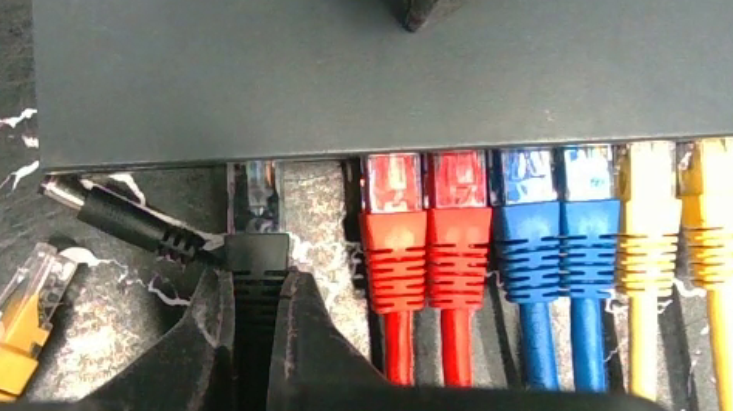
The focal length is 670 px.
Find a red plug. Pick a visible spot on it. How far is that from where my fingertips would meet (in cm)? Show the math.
Where the fingertips would meet: pixel (264, 285), depth ≈ 14.9 cm
Red plug: pixel (455, 169), depth ≈ 14.2 cm
Ahead = object depth - fingertip depth = 14.2 - 14.9 = -0.7 cm
Right of the fingertips ≈ 4.1 cm
Down from the fingertips ≈ -2.5 cm
Distance = sqrt(ahead^2 + right^2 + down^2) = sqrt((-0.7)^2 + 4.1^2 + (-2.5)^2) = 4.9 cm
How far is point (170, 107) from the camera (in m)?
0.13
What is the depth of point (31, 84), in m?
0.15
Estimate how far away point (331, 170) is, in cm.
15.6
